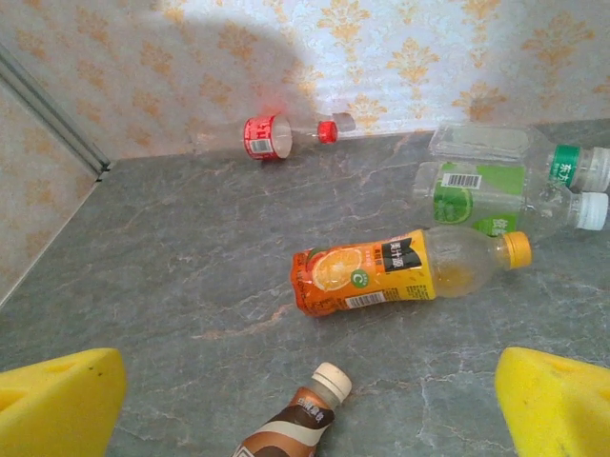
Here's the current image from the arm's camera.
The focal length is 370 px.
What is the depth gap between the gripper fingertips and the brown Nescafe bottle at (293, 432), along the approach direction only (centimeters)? 10.9 cm
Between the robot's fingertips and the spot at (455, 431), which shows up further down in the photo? The spot at (455, 431)
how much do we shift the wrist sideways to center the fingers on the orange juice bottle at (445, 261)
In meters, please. 0.112 m right
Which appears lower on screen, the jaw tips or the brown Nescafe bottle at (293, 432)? The brown Nescafe bottle at (293, 432)
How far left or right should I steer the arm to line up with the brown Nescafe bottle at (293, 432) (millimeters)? 12 mm left
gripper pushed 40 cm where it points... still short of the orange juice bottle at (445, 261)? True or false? False
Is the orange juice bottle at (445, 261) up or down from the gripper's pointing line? Down
